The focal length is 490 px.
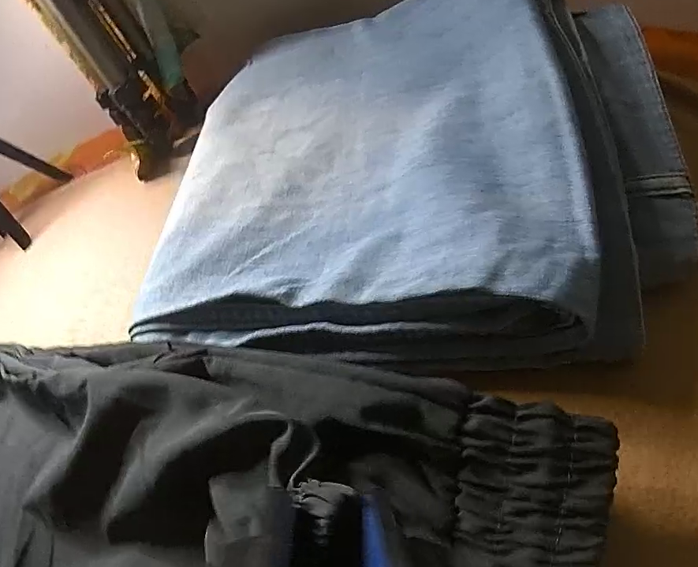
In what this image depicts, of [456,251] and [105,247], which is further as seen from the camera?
[105,247]

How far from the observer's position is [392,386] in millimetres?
137

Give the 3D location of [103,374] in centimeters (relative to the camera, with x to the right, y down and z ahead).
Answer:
(-10.6, 3.6, 18.7)

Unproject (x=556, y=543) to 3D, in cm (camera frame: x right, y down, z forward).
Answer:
(5.9, 6.8, 11.0)

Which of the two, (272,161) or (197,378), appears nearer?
(197,378)

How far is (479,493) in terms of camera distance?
123mm

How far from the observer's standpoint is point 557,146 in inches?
6.73

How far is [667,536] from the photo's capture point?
12.6cm

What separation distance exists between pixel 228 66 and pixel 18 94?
9.76 inches

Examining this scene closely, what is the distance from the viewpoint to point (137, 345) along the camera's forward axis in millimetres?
199

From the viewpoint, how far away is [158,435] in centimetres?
16.5

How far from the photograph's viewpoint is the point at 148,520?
165mm

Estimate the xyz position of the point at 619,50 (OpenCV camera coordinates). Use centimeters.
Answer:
(13.5, -12.3, 19.6)

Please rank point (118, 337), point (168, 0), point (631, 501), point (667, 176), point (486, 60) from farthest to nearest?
point (168, 0), point (118, 337), point (486, 60), point (667, 176), point (631, 501)

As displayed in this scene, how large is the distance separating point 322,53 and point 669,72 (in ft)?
0.788

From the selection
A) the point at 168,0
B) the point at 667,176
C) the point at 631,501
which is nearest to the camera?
the point at 631,501

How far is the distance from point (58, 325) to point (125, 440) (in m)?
0.171

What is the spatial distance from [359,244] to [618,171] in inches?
4.50

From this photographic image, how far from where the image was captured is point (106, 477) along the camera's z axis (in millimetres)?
181

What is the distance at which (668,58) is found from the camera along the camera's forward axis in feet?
0.888

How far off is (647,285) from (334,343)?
0.131 meters

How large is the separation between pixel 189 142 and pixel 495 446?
0.329m

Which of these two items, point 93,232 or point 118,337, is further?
point 93,232
